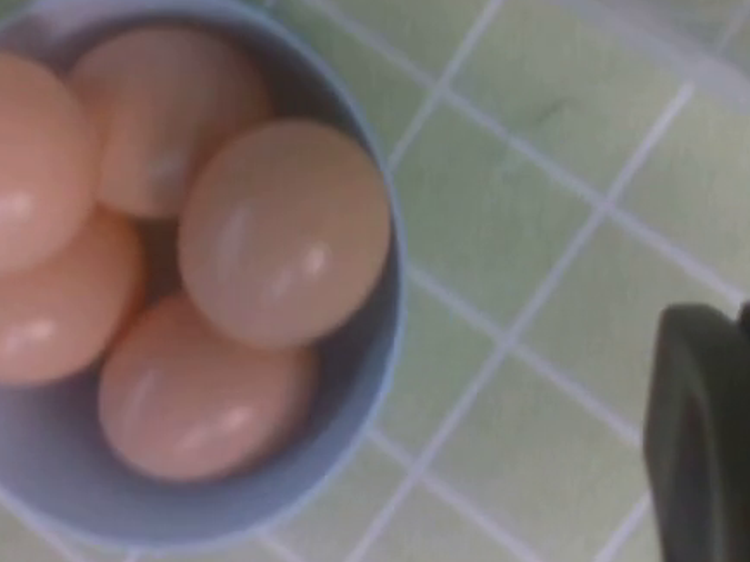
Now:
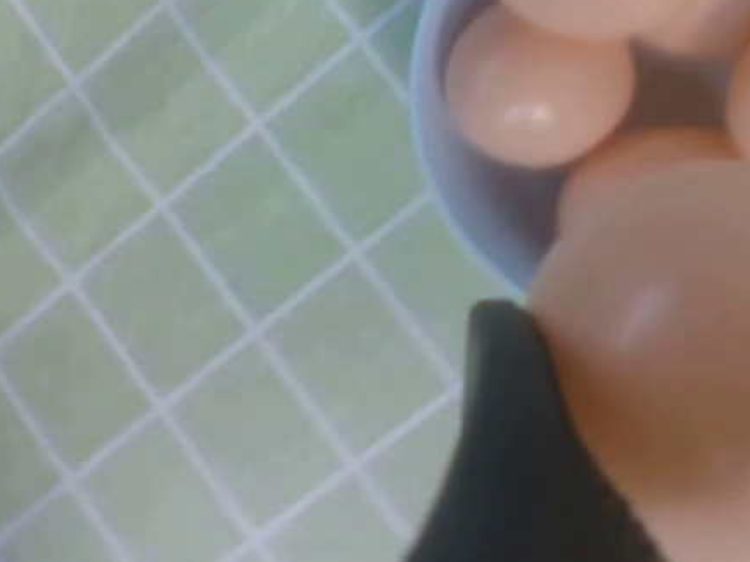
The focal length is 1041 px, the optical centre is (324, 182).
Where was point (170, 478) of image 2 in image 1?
out of view
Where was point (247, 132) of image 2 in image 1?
out of view
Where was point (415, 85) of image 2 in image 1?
out of view
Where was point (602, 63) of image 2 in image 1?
[83, 254]
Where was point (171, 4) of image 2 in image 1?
out of view
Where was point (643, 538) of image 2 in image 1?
on the gripper
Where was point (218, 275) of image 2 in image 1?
out of view
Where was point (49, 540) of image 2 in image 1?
out of view
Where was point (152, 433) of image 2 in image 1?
out of view
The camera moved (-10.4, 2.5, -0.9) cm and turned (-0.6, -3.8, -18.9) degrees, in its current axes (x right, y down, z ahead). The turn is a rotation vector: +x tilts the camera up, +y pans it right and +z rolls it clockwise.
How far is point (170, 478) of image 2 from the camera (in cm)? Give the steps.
Match in image 1: out of view, so can't triangulate
Estimated depth ~ 32.6 cm
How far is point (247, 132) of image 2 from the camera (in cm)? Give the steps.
Match in image 1: out of view, so can't triangulate
Estimated depth ~ 31.6 cm
